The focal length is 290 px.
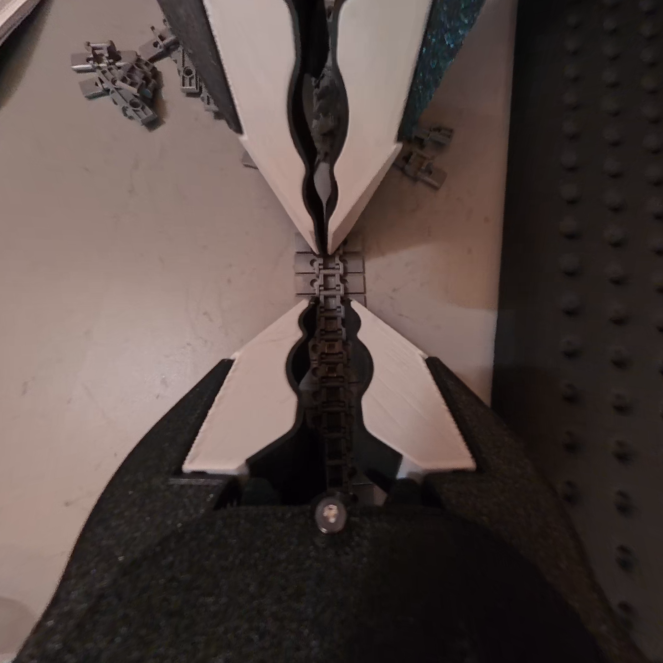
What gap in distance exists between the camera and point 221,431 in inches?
2.80

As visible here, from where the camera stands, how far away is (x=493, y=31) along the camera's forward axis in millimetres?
202

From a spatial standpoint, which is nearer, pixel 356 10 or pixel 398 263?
pixel 356 10

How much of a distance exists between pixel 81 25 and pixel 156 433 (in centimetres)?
27.8

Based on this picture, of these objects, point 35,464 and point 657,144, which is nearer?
point 35,464

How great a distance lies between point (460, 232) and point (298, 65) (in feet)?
0.41

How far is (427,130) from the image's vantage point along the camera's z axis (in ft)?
0.58

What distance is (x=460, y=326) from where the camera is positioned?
160 millimetres

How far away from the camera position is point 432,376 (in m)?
0.09

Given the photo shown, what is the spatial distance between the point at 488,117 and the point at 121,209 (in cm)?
23.6

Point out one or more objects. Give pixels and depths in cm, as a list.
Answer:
- dark studded baseplate (592,282): 14.7 cm
- beige tabletop (122,282): 15.6 cm

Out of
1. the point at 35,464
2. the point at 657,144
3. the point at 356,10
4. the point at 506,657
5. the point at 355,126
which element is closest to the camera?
the point at 506,657

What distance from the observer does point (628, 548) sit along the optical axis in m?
0.12

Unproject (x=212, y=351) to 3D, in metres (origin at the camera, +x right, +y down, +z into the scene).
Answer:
(-0.062, 0.010, 0.151)

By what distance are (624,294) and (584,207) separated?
2.03 inches

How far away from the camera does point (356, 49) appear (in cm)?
8.3

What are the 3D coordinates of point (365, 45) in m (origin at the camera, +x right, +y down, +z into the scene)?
(0.010, -0.082, 0.082)

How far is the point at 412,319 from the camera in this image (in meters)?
0.16
